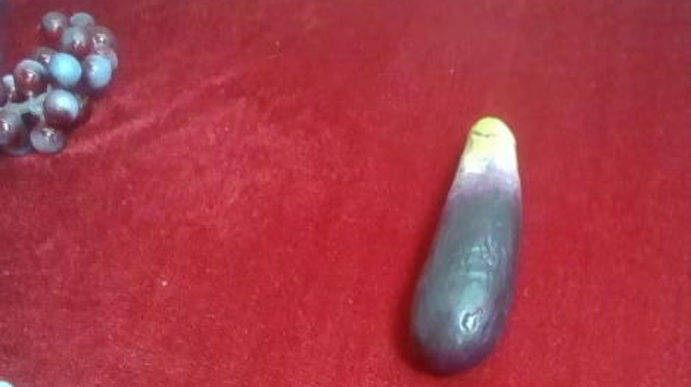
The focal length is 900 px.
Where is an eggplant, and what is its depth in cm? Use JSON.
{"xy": [467, 280], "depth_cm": 39.5}
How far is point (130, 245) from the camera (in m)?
0.465
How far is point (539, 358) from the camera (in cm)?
41.4
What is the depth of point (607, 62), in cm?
51.7
